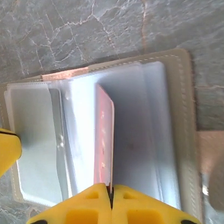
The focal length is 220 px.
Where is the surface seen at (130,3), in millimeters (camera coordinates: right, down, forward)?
(10, -57, 115)

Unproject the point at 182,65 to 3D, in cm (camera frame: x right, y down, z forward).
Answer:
(3.4, -2.3, 10.7)

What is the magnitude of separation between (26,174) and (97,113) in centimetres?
9.9

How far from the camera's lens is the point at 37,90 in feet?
0.531

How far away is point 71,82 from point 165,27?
68 millimetres

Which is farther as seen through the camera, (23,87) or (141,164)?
(23,87)

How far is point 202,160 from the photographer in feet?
0.357

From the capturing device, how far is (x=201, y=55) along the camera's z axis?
101 millimetres

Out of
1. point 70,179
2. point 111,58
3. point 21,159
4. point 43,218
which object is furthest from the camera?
point 21,159

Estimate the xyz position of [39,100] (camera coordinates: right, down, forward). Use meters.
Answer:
(-0.054, -0.008, 0.161)

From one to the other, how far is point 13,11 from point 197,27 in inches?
5.41

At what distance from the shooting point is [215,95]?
0.331 ft

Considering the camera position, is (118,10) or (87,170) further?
(87,170)

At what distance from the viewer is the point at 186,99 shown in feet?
0.355

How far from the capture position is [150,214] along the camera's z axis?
70 mm

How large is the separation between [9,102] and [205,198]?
16.3 centimetres

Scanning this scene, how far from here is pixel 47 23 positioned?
14.9 centimetres

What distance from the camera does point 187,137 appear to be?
0.111 metres

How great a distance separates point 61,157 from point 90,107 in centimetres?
4.8

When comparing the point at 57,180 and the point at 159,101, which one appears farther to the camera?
the point at 57,180

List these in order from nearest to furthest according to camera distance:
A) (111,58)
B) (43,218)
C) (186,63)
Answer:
(43,218), (186,63), (111,58)

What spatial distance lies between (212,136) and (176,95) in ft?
0.087

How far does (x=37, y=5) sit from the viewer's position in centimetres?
15.1
